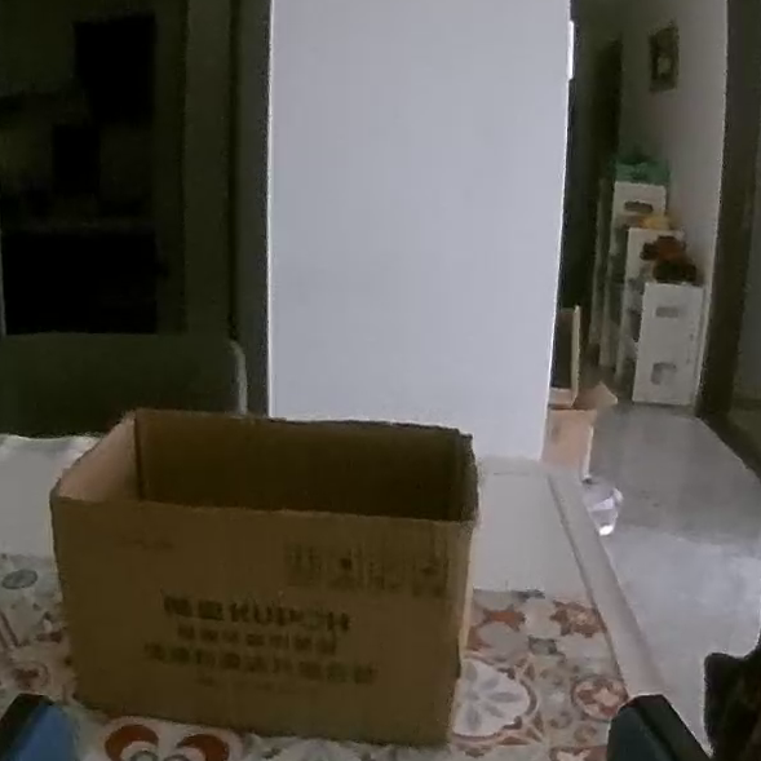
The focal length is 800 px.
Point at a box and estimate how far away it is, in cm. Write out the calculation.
Location: (252, 571)
Edges: (56, 558), (466, 589)
Size in pixels = √((466 - 56)² + (589 - 558)²) = 411 px
Real size ≈ 22.6 cm
Depth = focal length × real size / size in pixels = 800 × 22.6 / 411 = 44.0 cm
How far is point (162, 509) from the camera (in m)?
0.406
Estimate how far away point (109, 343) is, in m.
0.986
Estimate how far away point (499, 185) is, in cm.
149.1
